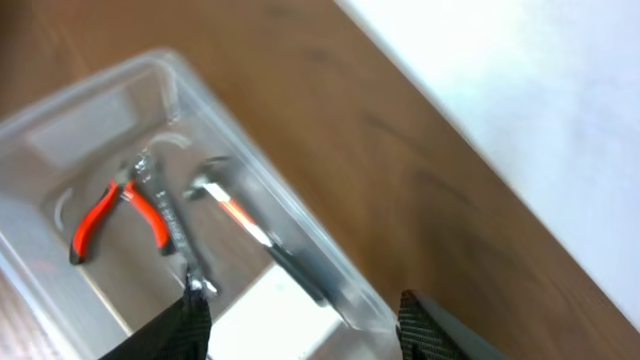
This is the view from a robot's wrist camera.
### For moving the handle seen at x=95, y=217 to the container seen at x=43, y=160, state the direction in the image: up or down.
up

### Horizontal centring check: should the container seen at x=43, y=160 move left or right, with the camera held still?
right

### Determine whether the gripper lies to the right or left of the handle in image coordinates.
right

